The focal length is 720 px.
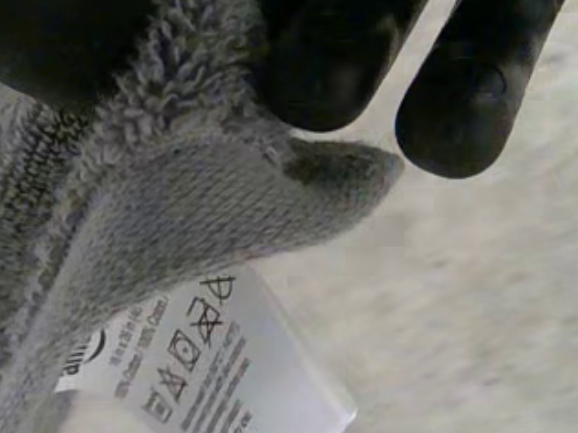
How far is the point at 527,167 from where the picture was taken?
22.64 inches

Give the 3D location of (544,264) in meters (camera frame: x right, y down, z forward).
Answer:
(0.191, 0.035, 0.564)

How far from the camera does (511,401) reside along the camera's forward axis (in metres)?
0.560

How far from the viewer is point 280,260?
24.61 inches

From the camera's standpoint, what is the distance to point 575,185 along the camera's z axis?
0.563 metres

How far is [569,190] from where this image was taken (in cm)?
56.4

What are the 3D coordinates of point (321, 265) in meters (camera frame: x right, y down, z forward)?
(0.026, 0.041, 0.613)

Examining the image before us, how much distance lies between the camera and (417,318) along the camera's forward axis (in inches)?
23.08

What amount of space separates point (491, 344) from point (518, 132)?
16.6 cm

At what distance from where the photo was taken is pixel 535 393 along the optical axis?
1.824 ft

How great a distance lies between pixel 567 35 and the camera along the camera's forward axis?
577mm

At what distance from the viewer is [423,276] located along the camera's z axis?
58.8 centimetres

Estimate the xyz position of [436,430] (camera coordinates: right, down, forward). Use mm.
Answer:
(112, 164, 573)
